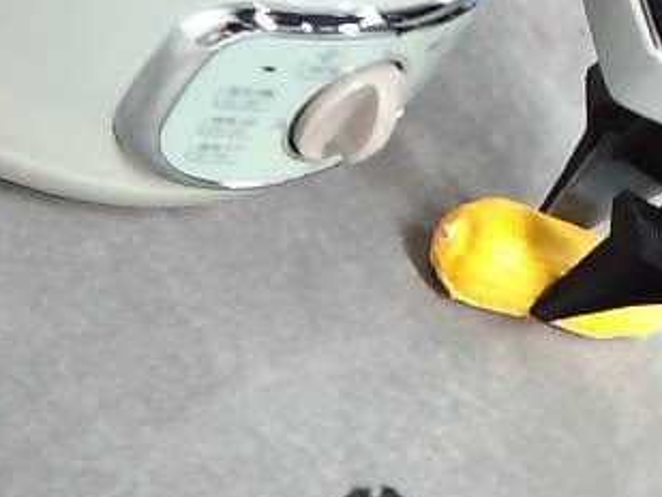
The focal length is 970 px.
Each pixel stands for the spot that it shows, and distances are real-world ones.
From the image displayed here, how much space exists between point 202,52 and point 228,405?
5.02 inches

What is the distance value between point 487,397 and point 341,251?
8.5 cm

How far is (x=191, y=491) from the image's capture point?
30.7cm

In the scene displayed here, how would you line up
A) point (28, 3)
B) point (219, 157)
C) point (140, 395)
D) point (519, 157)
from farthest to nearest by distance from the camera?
1. point (519, 157)
2. point (140, 395)
3. point (219, 157)
4. point (28, 3)

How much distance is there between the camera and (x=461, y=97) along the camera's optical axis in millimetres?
484

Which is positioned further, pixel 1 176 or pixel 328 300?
pixel 328 300

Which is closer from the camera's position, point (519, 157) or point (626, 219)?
point (626, 219)

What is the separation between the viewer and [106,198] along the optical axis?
0.32m

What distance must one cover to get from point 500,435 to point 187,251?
0.476 feet

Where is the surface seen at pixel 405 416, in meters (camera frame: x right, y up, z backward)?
(0.029, -0.064, -0.366)

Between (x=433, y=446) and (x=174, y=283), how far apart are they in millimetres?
116

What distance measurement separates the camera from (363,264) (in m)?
0.39

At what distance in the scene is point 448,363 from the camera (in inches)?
15.43

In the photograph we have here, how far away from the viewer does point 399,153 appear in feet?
1.44

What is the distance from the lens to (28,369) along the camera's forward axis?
0.30 m

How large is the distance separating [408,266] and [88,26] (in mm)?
190

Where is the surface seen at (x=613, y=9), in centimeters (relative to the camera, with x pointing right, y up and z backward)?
(8.9, 7.5, -31.1)

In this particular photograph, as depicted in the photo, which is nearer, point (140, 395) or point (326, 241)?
point (140, 395)

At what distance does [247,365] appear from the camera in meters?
0.34

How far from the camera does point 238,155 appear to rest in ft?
0.97

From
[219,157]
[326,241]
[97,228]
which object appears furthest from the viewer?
[326,241]

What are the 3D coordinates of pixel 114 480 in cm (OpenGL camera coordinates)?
(-6.6, -7.1, -29.7)

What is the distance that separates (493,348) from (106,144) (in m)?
0.20
